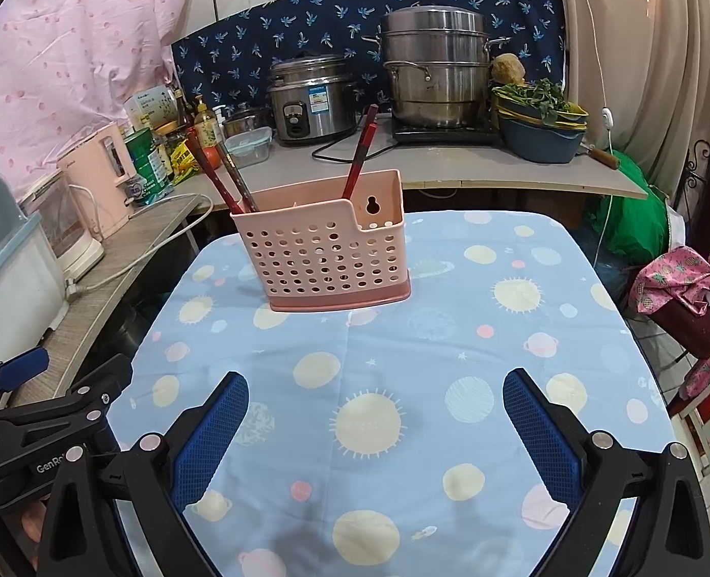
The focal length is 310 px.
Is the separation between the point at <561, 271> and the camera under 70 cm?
yes
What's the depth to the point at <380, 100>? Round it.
100 cm
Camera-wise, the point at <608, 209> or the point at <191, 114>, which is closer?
the point at <608, 209>
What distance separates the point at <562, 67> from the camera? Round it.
67 cm
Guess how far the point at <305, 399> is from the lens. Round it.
30 cm
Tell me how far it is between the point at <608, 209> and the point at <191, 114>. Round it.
137 cm
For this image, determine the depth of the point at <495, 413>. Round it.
25 cm
